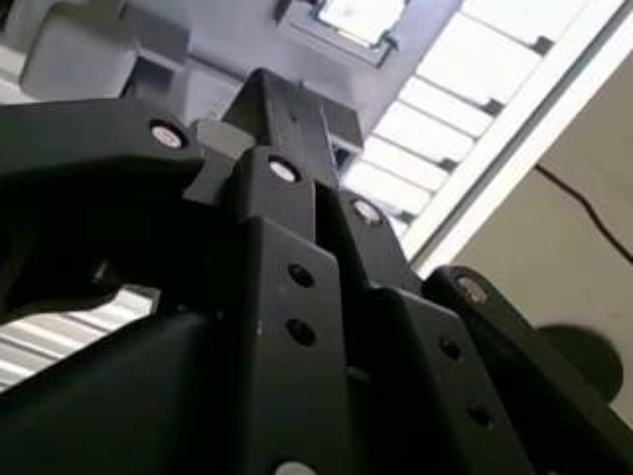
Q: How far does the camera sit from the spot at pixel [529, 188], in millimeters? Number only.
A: 1441
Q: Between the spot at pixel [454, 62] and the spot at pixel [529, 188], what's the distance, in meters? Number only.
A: 1.102
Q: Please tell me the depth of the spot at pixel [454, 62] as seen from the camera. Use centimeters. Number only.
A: 38.5
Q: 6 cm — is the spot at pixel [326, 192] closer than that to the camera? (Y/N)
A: N
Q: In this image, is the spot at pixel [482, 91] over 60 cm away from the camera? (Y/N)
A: N
